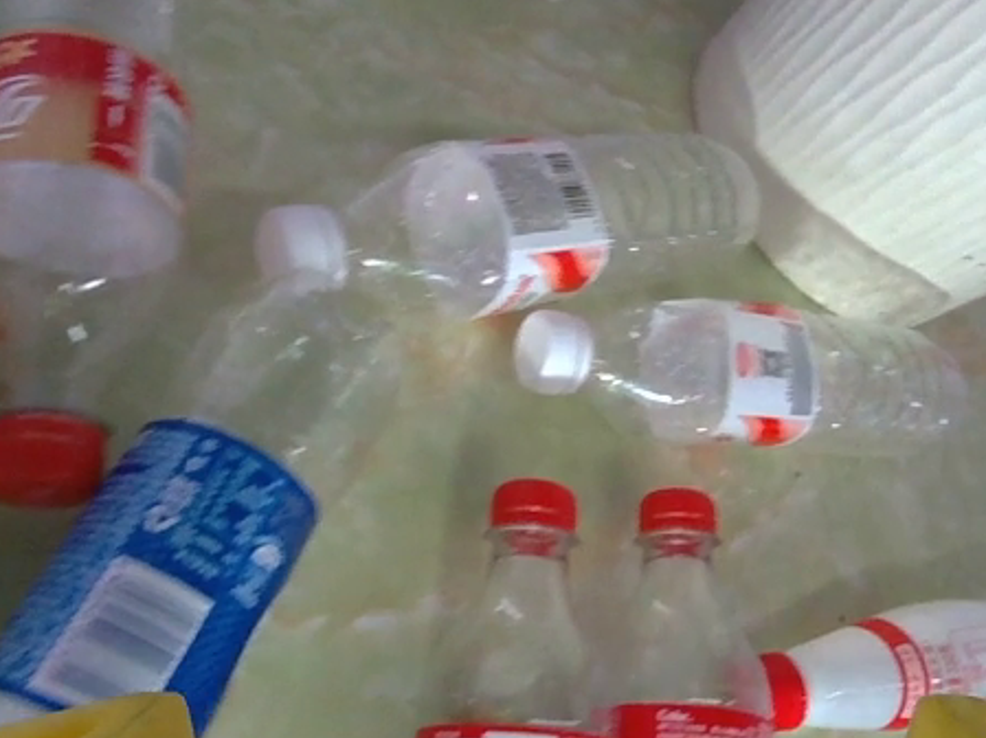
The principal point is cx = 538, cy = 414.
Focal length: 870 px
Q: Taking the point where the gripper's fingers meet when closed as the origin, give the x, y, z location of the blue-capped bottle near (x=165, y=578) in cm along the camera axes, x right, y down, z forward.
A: -8.8, 0.9, 10.6
